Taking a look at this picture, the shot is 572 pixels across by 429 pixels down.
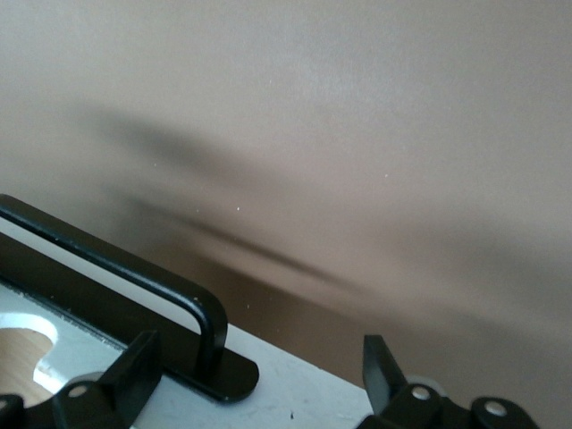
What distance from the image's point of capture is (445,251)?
0.25 meters

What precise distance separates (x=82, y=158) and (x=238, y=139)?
0.18 metres

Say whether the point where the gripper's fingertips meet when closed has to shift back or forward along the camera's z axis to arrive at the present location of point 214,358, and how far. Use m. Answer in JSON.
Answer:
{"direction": "back", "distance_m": 0.019}

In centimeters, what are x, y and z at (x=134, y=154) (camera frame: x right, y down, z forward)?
(-14.8, -5.9, 33.1)

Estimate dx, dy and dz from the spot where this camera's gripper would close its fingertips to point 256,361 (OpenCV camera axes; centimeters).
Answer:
(-0.4, 1.0, 0.2)

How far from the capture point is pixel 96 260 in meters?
0.15

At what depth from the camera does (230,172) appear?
300 mm

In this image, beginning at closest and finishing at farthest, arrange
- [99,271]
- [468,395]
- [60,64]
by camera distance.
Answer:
[99,271], [468,395], [60,64]

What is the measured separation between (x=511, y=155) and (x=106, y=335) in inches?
10.14

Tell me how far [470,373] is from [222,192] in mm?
246

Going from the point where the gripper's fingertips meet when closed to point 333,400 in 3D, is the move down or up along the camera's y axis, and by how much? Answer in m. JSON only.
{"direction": "down", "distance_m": 0.024}

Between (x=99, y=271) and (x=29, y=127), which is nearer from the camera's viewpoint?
(x=99, y=271)

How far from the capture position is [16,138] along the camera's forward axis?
38.3 centimetres

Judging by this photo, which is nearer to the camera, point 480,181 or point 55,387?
point 55,387

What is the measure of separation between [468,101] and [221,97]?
0.619ft

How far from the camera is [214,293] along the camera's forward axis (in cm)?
32.8

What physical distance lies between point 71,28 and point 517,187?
40.9 centimetres

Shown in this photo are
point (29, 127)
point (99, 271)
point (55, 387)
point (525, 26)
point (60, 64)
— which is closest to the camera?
point (55, 387)

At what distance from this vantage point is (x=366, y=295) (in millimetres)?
278

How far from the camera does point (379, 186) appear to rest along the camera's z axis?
0.26 metres

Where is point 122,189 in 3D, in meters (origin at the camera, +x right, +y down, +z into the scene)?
(-0.165, -0.026, 0.344)

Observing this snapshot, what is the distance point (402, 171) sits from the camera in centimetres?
25.2

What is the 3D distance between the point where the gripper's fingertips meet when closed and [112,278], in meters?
0.09

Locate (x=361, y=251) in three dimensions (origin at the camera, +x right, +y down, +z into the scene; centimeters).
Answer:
(5.8, 2.8, 27.3)

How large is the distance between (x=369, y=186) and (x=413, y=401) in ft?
0.59

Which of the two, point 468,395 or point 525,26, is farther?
point 468,395

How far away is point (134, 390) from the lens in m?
0.12
